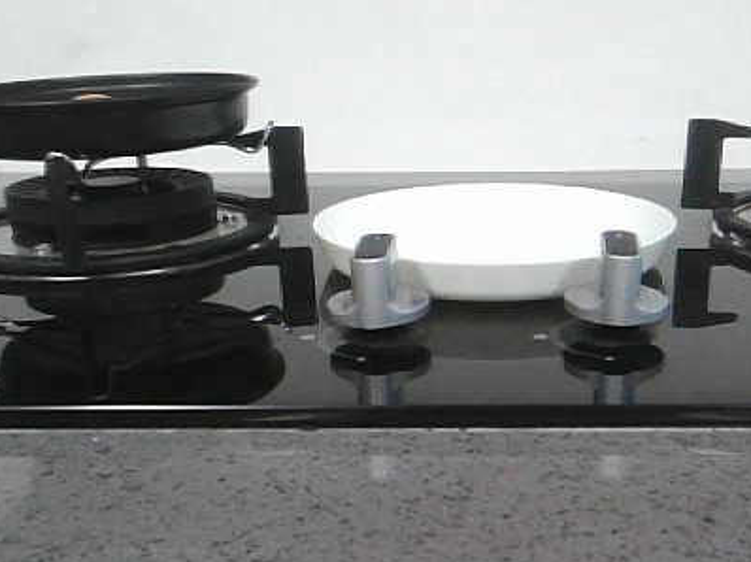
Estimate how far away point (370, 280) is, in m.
0.345
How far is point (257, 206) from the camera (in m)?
0.537
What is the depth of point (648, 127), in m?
0.771
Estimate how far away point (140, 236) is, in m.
0.492
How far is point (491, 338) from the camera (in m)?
0.407
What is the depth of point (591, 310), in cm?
35.2
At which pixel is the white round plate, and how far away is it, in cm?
(444, 227), 55.6 cm
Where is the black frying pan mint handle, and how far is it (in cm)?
(59, 115), 44.0 cm
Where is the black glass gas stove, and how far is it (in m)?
(231, 297), 0.835 m
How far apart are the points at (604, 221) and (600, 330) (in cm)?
18.3
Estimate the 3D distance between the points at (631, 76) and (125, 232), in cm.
44.7
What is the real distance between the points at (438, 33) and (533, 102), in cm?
9.4
